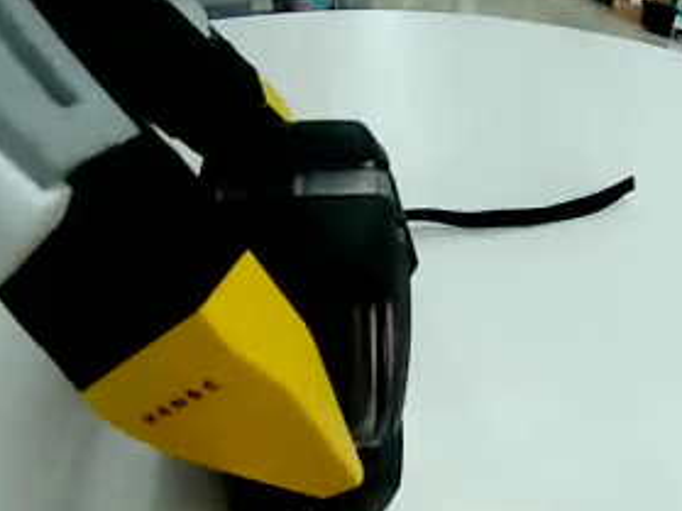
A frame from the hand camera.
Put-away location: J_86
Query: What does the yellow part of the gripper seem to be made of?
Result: It looks like it is made of hard plastic.
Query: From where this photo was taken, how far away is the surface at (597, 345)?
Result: 6.8 inches.
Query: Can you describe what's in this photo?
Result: A gripper with black and yellow fingers is at a black object with a thin black strip sticking out over a white table.
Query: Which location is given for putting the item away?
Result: The put-away location is J_86.
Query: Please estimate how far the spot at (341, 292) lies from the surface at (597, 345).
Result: 4.8 inches.
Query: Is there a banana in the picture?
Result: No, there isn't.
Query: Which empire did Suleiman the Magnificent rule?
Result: The Ottoman Empire
